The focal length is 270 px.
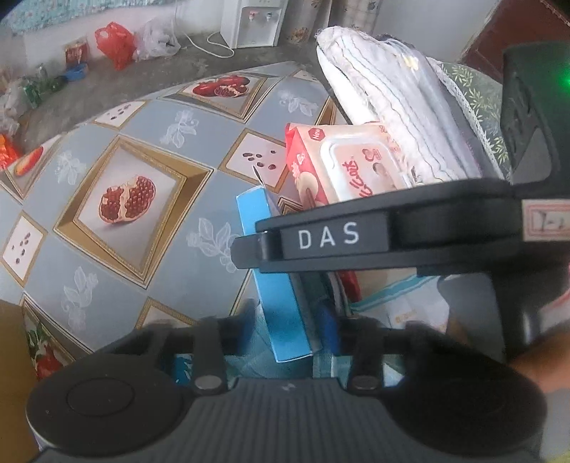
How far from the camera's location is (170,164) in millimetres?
246

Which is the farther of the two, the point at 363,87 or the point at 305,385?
the point at 363,87

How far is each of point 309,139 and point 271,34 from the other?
1.359 meters

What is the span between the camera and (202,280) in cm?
21.4

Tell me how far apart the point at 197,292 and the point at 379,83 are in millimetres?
281

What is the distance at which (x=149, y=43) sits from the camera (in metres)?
0.931

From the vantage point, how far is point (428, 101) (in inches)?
10.61

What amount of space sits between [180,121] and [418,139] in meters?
0.260

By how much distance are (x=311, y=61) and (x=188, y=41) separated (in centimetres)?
69.1

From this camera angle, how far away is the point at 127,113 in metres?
0.261

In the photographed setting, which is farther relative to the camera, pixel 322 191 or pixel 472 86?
pixel 472 86

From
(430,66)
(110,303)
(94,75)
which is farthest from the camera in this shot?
(94,75)

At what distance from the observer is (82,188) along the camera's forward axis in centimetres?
21.6

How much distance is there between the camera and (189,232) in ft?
0.741

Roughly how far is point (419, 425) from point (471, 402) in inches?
0.68

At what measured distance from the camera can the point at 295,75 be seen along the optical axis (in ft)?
1.152

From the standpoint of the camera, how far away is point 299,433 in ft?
0.149

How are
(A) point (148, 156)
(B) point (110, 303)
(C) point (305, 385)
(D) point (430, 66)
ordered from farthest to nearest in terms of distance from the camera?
(D) point (430, 66), (A) point (148, 156), (B) point (110, 303), (C) point (305, 385)

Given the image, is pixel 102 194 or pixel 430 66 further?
pixel 430 66

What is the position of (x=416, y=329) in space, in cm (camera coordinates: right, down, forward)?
(4.6, 3.1, 8.8)

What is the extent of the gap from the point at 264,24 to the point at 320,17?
14.20 inches

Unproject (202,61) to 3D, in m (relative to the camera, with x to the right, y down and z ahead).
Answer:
(-0.436, -0.900, 1.041)

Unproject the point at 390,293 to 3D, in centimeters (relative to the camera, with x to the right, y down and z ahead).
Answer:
(7.5, 3.6, 19.0)
